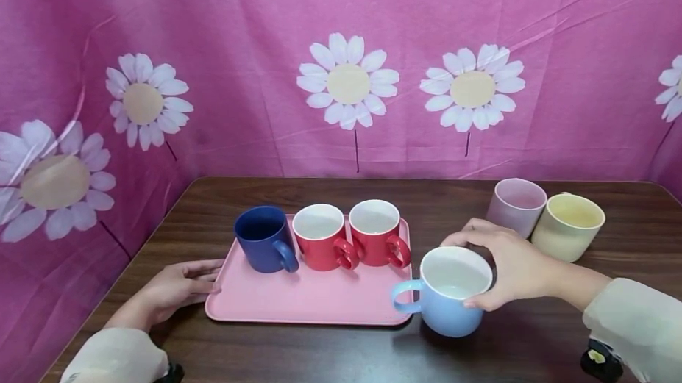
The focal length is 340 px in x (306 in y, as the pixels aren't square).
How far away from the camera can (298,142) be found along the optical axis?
2.292ft

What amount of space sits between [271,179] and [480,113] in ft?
1.54

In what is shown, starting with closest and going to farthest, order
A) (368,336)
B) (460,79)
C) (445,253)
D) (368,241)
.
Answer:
1. (445,253)
2. (368,336)
3. (368,241)
4. (460,79)

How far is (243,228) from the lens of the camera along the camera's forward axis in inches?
20.91

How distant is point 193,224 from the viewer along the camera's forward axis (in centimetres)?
67.8

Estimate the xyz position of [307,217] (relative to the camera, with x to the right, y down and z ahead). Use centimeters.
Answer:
(-5.1, 4.3, 53.0)

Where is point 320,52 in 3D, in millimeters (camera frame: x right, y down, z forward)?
(-36, -264, 568)

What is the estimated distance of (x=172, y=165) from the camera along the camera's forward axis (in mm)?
727

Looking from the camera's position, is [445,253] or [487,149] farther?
[487,149]

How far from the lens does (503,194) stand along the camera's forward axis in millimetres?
546

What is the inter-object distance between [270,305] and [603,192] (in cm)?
64.0

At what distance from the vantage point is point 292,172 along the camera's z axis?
2.472 feet

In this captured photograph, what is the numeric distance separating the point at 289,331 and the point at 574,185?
0.62m

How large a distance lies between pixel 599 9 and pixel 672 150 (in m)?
0.36

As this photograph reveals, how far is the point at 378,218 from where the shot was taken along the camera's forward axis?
521mm

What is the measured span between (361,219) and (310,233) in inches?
3.17

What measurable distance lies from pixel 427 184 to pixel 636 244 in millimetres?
381

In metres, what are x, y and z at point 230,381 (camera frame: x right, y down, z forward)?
(-0.136, 0.262, 0.455)

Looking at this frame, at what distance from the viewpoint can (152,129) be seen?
654 mm

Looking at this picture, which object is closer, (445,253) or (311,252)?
(445,253)

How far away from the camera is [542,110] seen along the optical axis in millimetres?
596

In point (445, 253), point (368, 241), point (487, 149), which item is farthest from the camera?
point (487, 149)

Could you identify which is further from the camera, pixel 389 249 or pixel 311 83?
pixel 311 83
